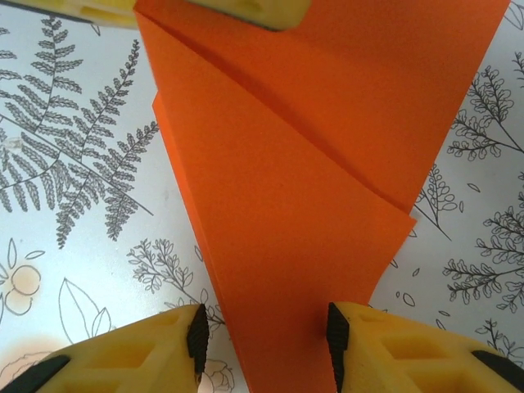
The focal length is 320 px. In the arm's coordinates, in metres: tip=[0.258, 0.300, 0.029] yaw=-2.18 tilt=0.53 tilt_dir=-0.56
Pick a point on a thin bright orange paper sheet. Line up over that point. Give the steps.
Thin bright orange paper sheet: pixel (315, 120)
Spot straight below the gripper: (269, 307)
Error right in the picture ≈ 0.017 m
Error up in the picture ≈ 0.062 m
Picture right, in the arm's axes = (cos(yaw), sin(yaw)) = (cos(-2.18), sin(-2.18)) = (-0.572, -0.820)
Picture up, in the arm's axes = (-sin(yaw), cos(yaw)) = (0.820, -0.572)
Move = error right × picture right + error up × picture up = 0.017 × (-0.572, -0.820) + 0.062 × (0.820, -0.572) = (0.041, -0.049) m
Goal = tip + move = (0.258, 0.300) + (0.041, -0.049) = (0.299, 0.251) m
Distance to move = √(0.041² + (-0.049)²) = 0.064 m
Lined up before moving (within 0.02 m)? 0.064 ≥ 0.02, so no
